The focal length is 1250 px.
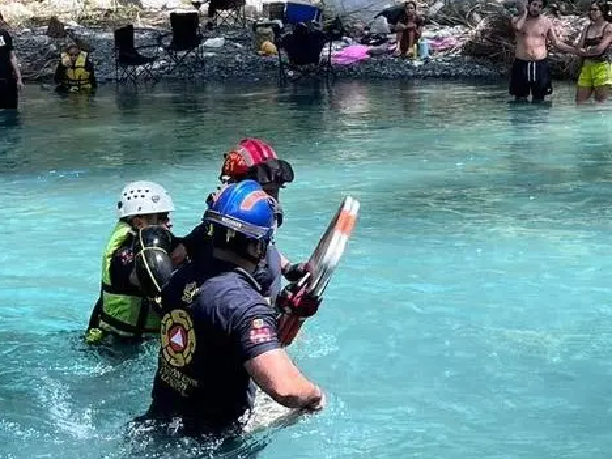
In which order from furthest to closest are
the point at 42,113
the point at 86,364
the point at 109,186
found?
the point at 42,113 > the point at 109,186 > the point at 86,364

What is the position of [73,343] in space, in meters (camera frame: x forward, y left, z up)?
(6.58, 1.23, -0.60)

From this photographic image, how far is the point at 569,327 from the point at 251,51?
16574 millimetres

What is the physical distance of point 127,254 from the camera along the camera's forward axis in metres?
5.81

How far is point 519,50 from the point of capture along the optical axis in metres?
16.6

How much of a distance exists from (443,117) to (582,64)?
201cm

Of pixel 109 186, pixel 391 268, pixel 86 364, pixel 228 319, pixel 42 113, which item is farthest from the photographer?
pixel 42 113

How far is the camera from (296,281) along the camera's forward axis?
5.04 m

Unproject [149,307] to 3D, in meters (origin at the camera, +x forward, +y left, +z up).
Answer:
(6.00, 0.75, -0.38)

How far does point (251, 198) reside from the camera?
13.8 feet

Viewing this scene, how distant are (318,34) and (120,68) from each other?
11.9 ft

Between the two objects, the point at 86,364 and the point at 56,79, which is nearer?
the point at 86,364

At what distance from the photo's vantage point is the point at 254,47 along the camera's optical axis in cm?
2298

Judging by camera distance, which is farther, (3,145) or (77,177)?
(3,145)

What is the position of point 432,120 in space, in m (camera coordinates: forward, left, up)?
(15.62, -1.58, 1.35)

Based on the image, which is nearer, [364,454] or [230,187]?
[230,187]

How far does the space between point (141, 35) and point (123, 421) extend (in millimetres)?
19473

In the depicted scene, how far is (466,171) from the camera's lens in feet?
38.5

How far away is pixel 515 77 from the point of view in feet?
55.3

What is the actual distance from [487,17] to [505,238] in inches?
539

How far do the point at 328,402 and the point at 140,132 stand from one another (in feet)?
32.3

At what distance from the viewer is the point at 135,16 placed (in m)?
26.1

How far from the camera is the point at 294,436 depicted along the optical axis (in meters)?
5.21
